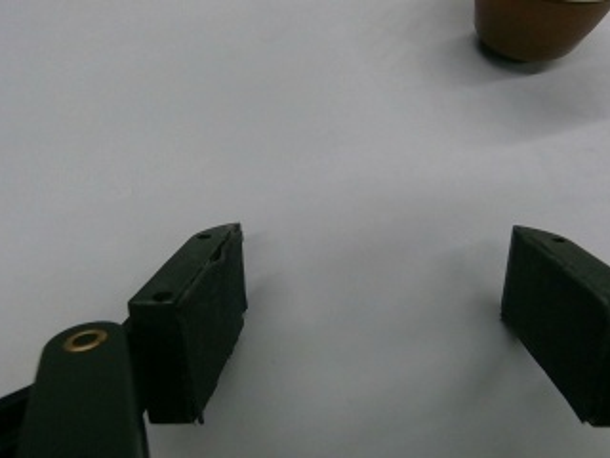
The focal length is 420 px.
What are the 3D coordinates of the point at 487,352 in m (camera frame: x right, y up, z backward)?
(0.063, -0.043, -0.139)

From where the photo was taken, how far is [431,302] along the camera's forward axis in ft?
0.49

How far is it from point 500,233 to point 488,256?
13 millimetres

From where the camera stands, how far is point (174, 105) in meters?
0.20

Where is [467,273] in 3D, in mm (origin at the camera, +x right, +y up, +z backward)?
(63, -17, -155)

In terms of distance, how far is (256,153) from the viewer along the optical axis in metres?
0.19

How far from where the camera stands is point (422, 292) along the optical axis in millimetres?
151

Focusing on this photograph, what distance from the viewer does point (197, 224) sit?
0.554 ft

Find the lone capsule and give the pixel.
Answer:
(540, 23)

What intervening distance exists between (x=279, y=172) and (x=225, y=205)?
0.089ft

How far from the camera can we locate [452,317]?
0.479ft

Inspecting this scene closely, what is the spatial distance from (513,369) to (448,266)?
42 mm

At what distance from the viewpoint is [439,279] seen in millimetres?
154

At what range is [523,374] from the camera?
133 millimetres
